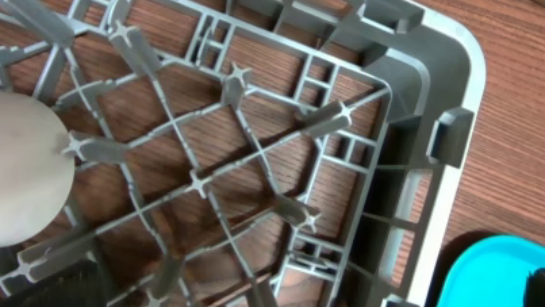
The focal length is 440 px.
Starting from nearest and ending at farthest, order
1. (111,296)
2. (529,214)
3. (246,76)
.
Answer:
1. (246,76)
2. (111,296)
3. (529,214)

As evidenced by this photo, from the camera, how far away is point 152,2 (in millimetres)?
282

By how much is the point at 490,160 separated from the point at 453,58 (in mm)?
131

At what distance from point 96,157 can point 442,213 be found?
0.164 meters

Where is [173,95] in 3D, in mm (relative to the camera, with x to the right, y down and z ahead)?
(-61, -37, 283)

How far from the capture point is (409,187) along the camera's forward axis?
235 millimetres

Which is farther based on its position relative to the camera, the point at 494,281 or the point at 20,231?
the point at 494,281

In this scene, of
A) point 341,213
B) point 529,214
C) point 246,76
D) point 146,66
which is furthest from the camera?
point 529,214

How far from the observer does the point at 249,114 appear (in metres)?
0.288

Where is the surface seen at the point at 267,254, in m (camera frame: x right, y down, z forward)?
(-0.003, 0.065, 0.287)

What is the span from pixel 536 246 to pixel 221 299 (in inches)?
8.66

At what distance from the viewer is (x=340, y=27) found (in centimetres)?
23.7

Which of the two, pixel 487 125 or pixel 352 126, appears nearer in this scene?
pixel 352 126

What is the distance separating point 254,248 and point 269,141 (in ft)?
0.226

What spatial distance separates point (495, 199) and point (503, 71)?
9.8 cm

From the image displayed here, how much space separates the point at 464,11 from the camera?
31.5cm

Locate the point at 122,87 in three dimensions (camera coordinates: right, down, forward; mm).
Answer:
(-92, -42, 281)

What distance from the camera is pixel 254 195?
28.8cm

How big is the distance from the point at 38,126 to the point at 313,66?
0.161 m

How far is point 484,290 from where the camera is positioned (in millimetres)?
306

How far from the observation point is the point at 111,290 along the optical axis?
0.270m

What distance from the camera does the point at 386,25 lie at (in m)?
0.224

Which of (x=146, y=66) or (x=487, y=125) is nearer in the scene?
(x=146, y=66)
